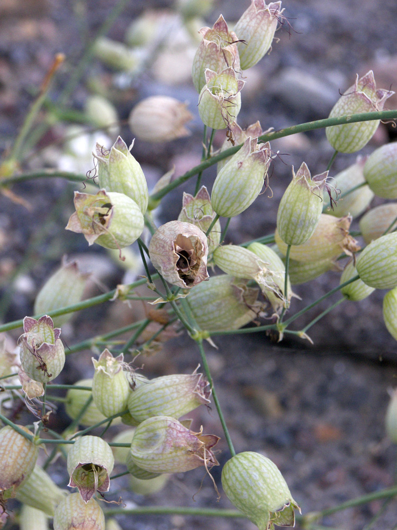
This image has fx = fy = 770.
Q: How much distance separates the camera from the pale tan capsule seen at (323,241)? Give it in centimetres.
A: 16.0 cm
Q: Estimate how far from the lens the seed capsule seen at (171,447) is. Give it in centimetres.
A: 14.2 cm
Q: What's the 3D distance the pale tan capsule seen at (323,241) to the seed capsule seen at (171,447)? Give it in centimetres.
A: 5.2 cm
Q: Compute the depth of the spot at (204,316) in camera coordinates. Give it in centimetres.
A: 16.3 cm
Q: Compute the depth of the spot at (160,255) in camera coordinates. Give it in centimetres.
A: 13.9 cm
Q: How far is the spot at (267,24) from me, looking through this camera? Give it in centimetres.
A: 16.2 cm
